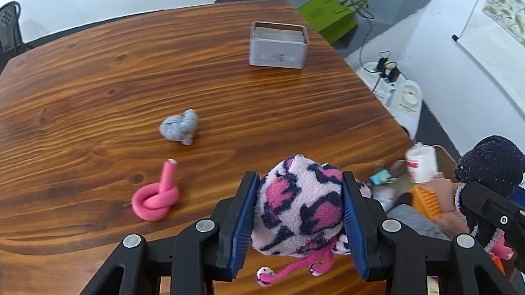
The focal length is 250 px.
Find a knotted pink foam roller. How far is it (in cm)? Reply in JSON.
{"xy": [157, 196], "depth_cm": 25.1}
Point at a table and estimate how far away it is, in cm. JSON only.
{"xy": [91, 80], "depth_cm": 38.1}
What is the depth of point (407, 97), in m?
0.648
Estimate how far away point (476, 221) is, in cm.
12.3
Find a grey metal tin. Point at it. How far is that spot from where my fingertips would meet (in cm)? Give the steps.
Where the fingertips would meet: at (298, 178), depth ~ 13.1 cm
Grey metal tin: at (279, 45), depth ~ 45.4 cm
Forward = object depth - fingertip depth = 45.4 - 13.1 = 32.3 cm
Right of the fingertips ~ -3.7 cm
Down from the fingertips ~ -16.1 cm
Distance = sqrt(forward**2 + right**2 + down**2) = sqrt(32.3**2 + (-3.7)**2 + (-16.1)**2) = 36.3 cm
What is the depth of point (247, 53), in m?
0.510
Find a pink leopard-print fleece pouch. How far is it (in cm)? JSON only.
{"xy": [299, 214], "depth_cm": 9.2}
